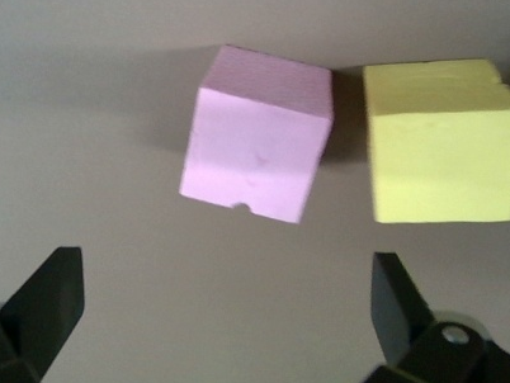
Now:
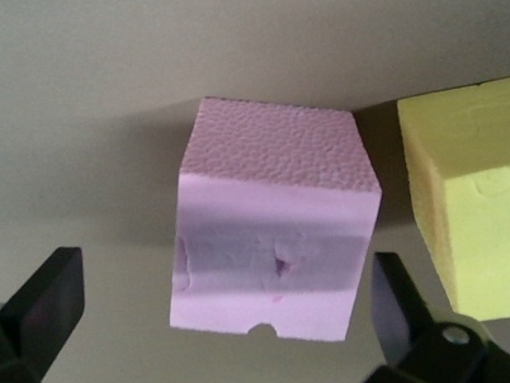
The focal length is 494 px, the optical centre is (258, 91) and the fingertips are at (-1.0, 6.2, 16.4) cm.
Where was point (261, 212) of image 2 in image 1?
[250, 121]
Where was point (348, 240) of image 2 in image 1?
[305, 149]
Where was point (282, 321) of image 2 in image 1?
[255, 202]
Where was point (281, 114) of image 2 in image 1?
[277, 63]
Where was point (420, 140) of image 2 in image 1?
[371, 92]
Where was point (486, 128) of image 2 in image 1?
[416, 90]
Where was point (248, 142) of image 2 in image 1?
[250, 77]
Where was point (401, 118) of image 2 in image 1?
[364, 78]
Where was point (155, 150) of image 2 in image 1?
[184, 77]
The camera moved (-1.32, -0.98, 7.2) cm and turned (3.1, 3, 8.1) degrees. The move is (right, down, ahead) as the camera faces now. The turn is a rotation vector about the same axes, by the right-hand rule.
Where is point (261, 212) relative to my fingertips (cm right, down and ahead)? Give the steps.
Same point in image 1: (250, 121)
Lens distortion: small
Corrected for the turn = (250, 121) rotated by (-3.1, -3, -8.1) degrees = (230, 151)
Disparity in y = 151 - 212 = -61 px
Pixels from centre = 151 - 91 = 60 px
Depth = (focal length * move down - pixels from centre * move ahead) / disparity = (494 * (-0.98) - 60 * 7.2) / (-61) = (-484.12 - 432) / (-61) = -916.12 / (-61) = 15.0 cm
Right of the camera = (x - centre x) * depth / focal length = (261 - 258) * 15.0 / 494 = 0.1 cm
Down from the camera = (y - centre y) * depth / focal length = (212 - 91) * 15.0 / 494 = 3.7 cm
From the fingertips = (right, down, depth) - fingertips = (0.1, 3.7, 15.0) - (-1.0, 6.2, 16.4) = (1.1, -2.5, -1.4) cm
Between the fingers? no
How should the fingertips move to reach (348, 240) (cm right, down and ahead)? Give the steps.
Same point in image 1: (305, 149)
Lens distortion: small
Corrected for the turn = (305, 149) rotated by (-3.1, -3, -8.1) degrees = (289, 170)
Disparity in y = 170 - 240 = -70 px
Pixels from centre = 170 - 91 = 79 px
Depth = (focal length * move down - pixels from centre * move ahead) / disparity = (494 * (-0.98) - 79 * 7.2) / (-70) = (-484.12 - 568.8) / (-70) = -1052.92 / (-70) = 15.0 cm
Right of the camera = (x - centre x) * depth / focal length = (348 - 258) * 15.0 / 494 = 2.7 cm
Down from the camera = (y - centre y) * depth / focal length = (240 - 91) * 15.0 / 494 = 4.5 cm
From the fingertips = (right, down, depth) - fingertips = (2.7, 4.5, 15.0) - (-1.0, 6.2, 16.4) = (3.7, -1.7, -1.4) cm
Between the fingers? maybe
